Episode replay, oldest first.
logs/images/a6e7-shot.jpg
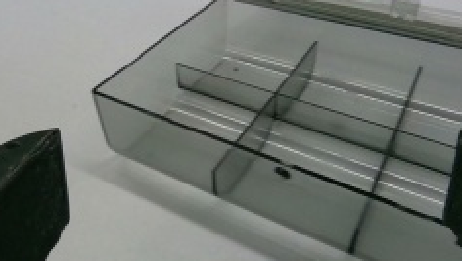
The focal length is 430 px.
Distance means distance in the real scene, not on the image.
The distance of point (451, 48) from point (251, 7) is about 4.5 in.
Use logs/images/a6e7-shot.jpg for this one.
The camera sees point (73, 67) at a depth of 10.9 in.
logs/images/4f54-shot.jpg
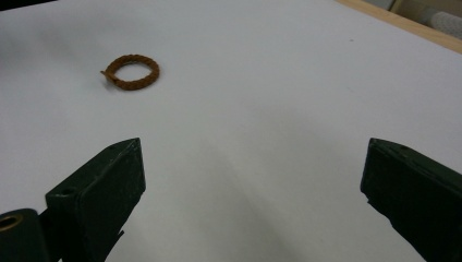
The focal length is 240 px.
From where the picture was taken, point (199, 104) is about 8.8 in away.
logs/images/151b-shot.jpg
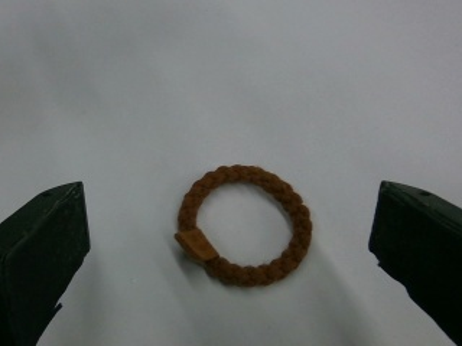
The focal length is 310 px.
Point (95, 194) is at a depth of 5.3 in.
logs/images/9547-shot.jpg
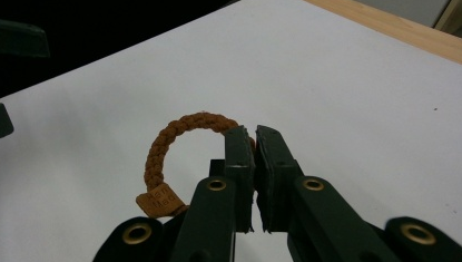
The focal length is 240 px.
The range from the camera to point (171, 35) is 14.0 in.
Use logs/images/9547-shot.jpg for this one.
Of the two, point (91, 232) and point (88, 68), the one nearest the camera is point (91, 232).
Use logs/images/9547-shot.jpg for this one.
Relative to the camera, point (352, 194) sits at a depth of 7.3 in.
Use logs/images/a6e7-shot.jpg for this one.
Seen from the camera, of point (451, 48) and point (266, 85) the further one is point (266, 85).
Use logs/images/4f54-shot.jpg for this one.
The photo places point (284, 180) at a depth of 7.0 in.
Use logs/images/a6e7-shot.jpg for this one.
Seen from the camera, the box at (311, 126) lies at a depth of 8.6 in.
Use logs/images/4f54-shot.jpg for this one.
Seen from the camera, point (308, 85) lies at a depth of 9.7 in.
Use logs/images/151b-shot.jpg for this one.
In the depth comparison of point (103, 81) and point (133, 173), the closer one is point (133, 173).
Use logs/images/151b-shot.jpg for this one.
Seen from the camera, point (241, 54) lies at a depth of 7.2 in.
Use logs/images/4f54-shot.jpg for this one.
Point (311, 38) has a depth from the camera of 12.0 in.
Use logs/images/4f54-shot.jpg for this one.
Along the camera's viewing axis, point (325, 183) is 7.0 in out.
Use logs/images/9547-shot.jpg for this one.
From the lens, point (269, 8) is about 15.1 in away.
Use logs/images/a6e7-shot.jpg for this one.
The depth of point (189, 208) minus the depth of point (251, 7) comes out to -2.8 in.
